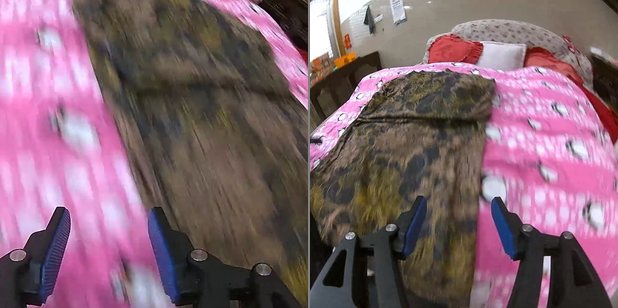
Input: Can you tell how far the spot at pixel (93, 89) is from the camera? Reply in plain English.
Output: The distance from the camera to the spot at pixel (93, 89) is 20.9 centimetres.
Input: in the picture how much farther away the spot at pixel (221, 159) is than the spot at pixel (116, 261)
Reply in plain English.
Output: The difference in camera distance, the spot at pixel (221, 159) minus the spot at pixel (116, 261), is 8.3 centimetres.
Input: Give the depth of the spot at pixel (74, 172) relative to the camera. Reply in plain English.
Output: From the lens, the spot at pixel (74, 172) is about 15.8 centimetres away.
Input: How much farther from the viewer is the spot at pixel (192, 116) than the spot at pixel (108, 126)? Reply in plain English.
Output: The difference in camera distance, the spot at pixel (192, 116) minus the spot at pixel (108, 126), is 4.0 centimetres.
